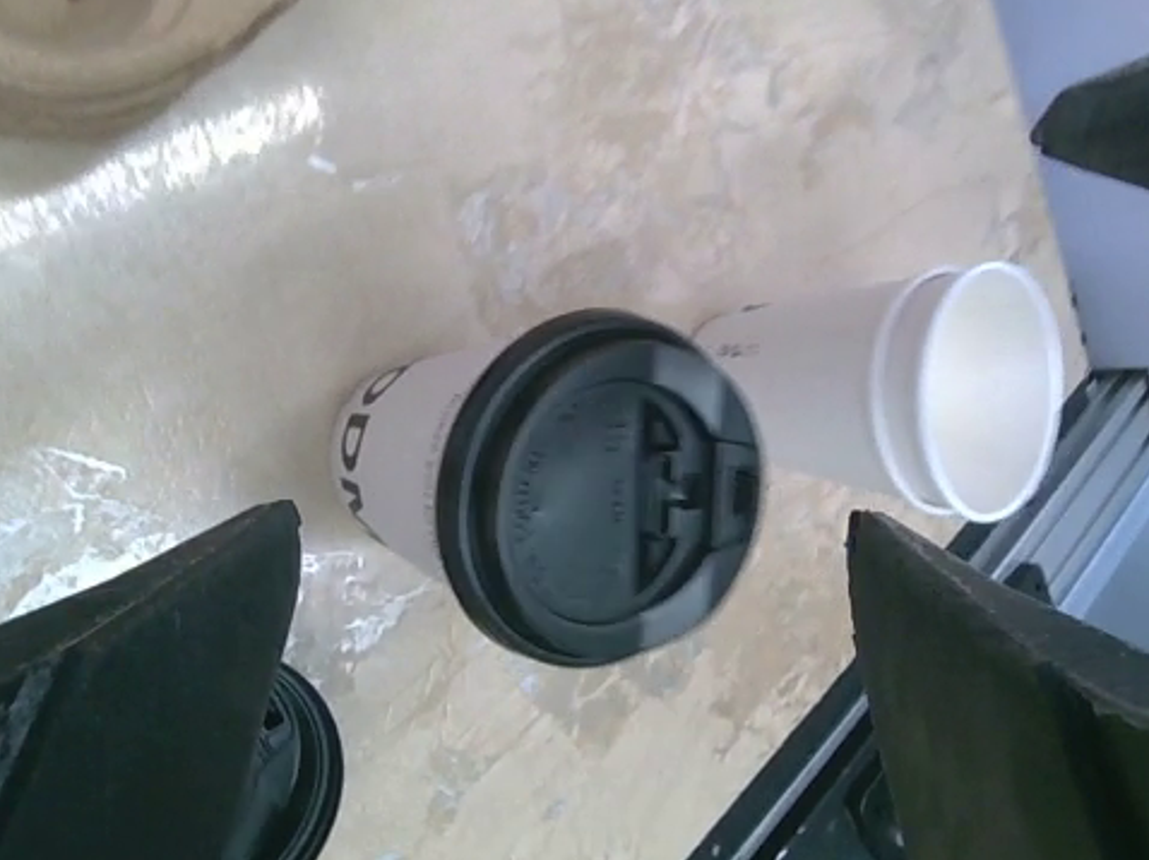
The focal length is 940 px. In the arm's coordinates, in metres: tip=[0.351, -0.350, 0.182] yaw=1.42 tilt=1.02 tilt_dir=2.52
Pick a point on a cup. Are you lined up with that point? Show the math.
Cup: pixel (919, 387)
Spot straight below the gripper: (244, 458)
Offset right in the picture ≈ 0.172 m
Offset up in the picture ≈ 0.023 m
Picture right, in the arm's axes = (cos(yaw), sin(yaw)) = (cos(1.42), sin(1.42)) = (0.150, 0.989)
Picture up, in the arm's axes = (-sin(yaw), cos(yaw)) = (-0.989, 0.150)
Move = offset right × picture right + offset up × picture up = 0.172 × (0.150, 0.989) + 0.023 × (-0.989, 0.150) = (0.003, 0.174) m
New position = tip + move = (0.351, -0.350) + (0.003, 0.174) = (0.354, -0.176) m
Distance to move = √(0.003² + 0.174²) = 0.174 m
Lined up (within 0.02 m)? 0.174 ≥ 0.02, so no
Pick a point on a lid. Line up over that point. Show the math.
Lid: pixel (597, 498)
Spot straight below the gripper: (244, 458)
Offset right in the picture ≈ 0.048 m
Offset up in the picture ≈ -0.004 m
Picture right, in the arm's axes = (cos(yaw), sin(yaw)) = (cos(1.42), sin(1.42)) = (0.150, 0.989)
Picture up, in the arm's axes = (-sin(yaw), cos(yaw)) = (-0.989, 0.150)
Move = offset right × picture right + offset up × picture up = 0.048 × (0.150, 0.989) + (-0.004) × (-0.989, 0.150) = (0.011, 0.047) m
New position = tip + move = (0.351, -0.350) + (0.011, 0.047) = (0.362, -0.303) m
Distance to move = √(0.011² + 0.047²) = 0.048 m
Lined up before moving (within 0.02 m)? 0.048 ≥ 0.02, so no
